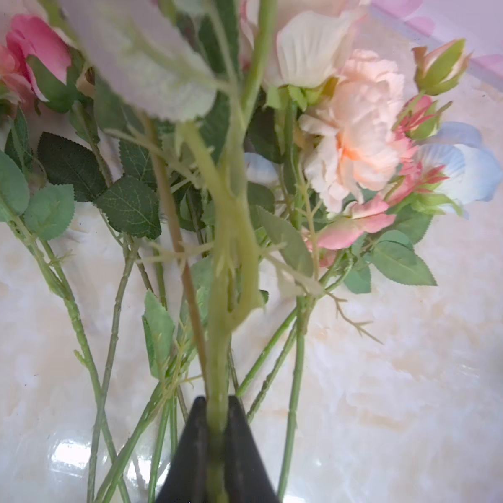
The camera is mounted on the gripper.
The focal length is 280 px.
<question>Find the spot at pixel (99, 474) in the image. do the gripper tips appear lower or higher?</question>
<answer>higher</answer>
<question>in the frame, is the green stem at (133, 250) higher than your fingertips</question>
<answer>yes</answer>
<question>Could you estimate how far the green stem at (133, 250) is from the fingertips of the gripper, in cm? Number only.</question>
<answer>14.9</answer>
